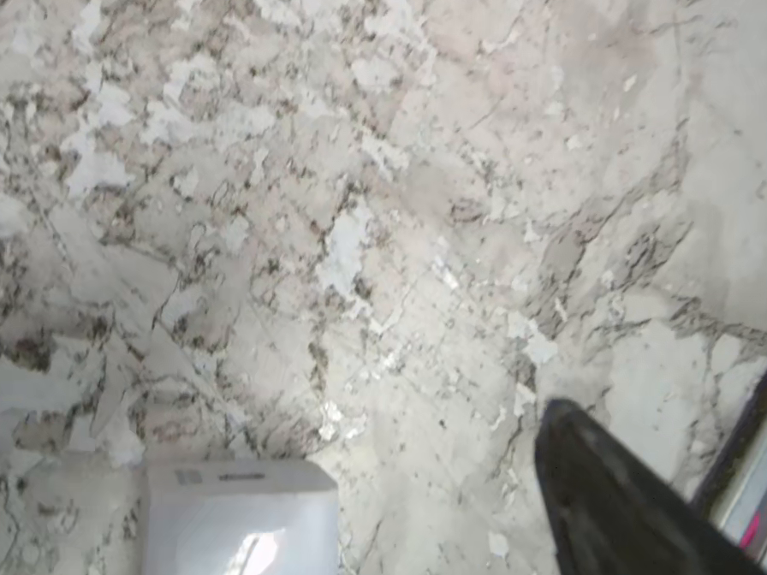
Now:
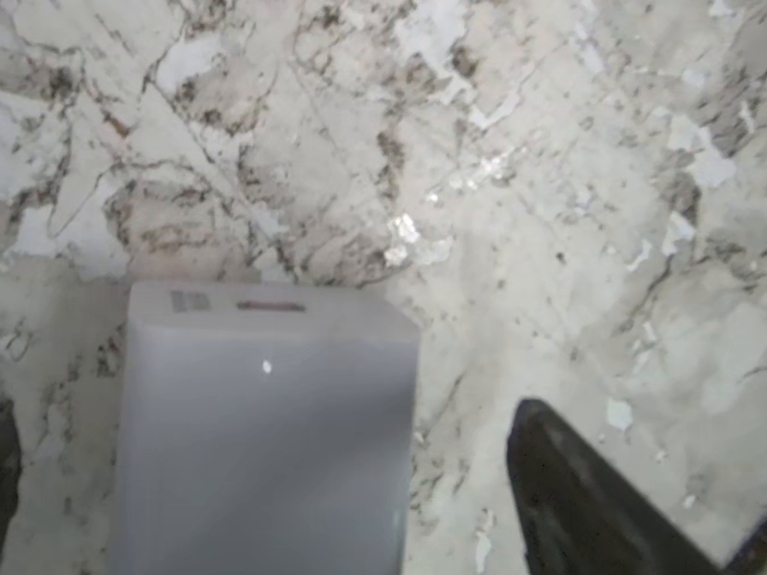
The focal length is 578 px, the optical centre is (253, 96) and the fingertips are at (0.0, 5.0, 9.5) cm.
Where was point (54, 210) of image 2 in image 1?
[94, 417]
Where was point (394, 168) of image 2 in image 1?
[321, 367]
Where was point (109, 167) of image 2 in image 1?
[131, 383]
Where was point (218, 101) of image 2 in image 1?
[202, 330]
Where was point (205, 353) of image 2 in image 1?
[198, 515]
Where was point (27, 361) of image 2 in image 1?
[75, 532]
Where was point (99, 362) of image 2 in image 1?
[124, 529]
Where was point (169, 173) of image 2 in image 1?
[171, 384]
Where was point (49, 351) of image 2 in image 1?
[90, 523]
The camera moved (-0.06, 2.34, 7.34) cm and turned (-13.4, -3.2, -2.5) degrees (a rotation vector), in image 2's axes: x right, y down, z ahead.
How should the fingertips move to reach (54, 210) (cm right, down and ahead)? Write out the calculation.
Match in image 1: (94, 417)
Lens distortion: small
Corrected for the turn = (94, 417) rotated by (13.4, 3.2, 2.5) degrees = (131, 249)
Parallax in x = 131 - 54 = 77 px
Pixels from centre = 131 - 253 = -122 px
Depth = (focal length * move right - pixels from centre * move ahead) / parallax = (578 * (-0.06) - (-122) * 7.34) / 77 = (-34.68 - (-895.48)) / 77 = 860.8 / 77 = 11.2 cm
Right of the camera = (x - centre x) * depth / focal length = (54 - 253) * 11.2 / 578 = -3.9 cm
Down from the camera = (y - centre y) * depth / focal length = (210 - 96) * 11.2 / 578 = 2.2 cm
Offset = (right, down, depth) - fingertips = (-3.9, 2.2, 11.2) - (0.0, 5.0, 9.5) = (-3.9, -2.8, 1.7) cm
Between the fingers? no
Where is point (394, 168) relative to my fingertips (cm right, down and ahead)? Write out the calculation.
Match in image 1: (321, 367)
Lens distortion: small
Corrected for the turn = (321, 367) rotated by (13.4, 3.2, 2.5) degrees = (339, 220)
Parallax in x = 339 - 394 = -55 px
Pixels from centre = 339 - 253 = 86 px
Depth = (focal length * move right - pixels from centre * move ahead) / parallax = (578 * (-0.06) - 86 * 7.34) / (-55) = (-34.68 - 631.24) / (-55) = -665.92 / (-55) = 12.1 cm
Right of the camera = (x - centre x) * depth / focal length = (394 - 253) * 12.1 / 578 = 3.0 cm
Down from the camera = (y - centre y) * depth / focal length = (168 - 96) * 12.1 / 578 = 1.5 cm
Offset = (right, down, depth) - fingertips = (3.0, 1.5, 12.1) - (0.0, 5.0, 9.5) = (3.0, -3.5, 2.6) cm
Between the fingers? no
